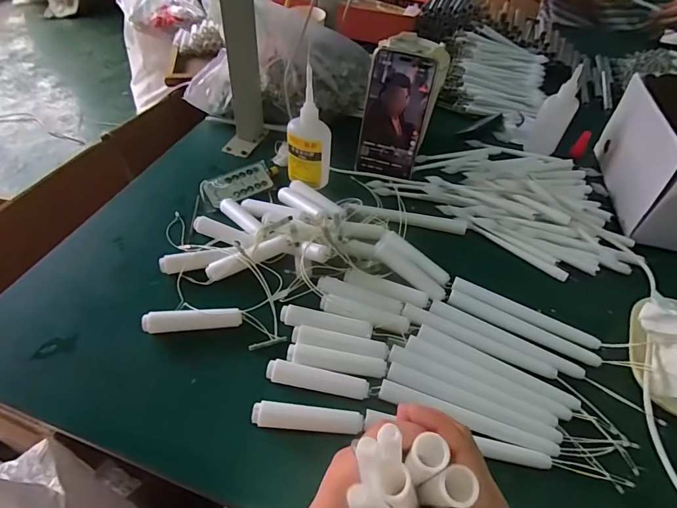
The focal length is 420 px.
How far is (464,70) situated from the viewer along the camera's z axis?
2.378ft

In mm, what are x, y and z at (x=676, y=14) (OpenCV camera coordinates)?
(767, -543, 943)

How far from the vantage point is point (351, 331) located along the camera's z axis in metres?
0.40

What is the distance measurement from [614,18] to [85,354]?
138.5 cm

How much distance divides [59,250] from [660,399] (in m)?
0.61

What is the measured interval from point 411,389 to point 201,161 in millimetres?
415

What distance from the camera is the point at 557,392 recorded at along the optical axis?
378mm

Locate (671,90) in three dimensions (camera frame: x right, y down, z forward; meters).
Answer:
(0.470, -0.231, 0.587)

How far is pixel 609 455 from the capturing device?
1.135 ft

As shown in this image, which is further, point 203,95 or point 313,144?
point 203,95

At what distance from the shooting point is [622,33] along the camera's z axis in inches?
44.18

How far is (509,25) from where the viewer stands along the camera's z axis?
83.2 cm

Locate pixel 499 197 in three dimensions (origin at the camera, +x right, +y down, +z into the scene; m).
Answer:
(0.207, -0.072, 0.535)

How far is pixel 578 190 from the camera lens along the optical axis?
1.822 feet

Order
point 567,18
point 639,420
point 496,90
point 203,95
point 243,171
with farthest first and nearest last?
point 567,18, point 496,90, point 203,95, point 243,171, point 639,420

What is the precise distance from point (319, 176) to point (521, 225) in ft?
0.86

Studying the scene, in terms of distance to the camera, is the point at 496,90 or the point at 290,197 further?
the point at 496,90

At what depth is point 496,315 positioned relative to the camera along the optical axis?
43.1cm

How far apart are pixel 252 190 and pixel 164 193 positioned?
110 millimetres

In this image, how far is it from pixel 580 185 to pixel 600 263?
0.435 feet

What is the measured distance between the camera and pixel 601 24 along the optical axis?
43.63 inches

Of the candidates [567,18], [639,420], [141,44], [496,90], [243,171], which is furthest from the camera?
[141,44]

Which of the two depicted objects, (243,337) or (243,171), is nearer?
(243,337)
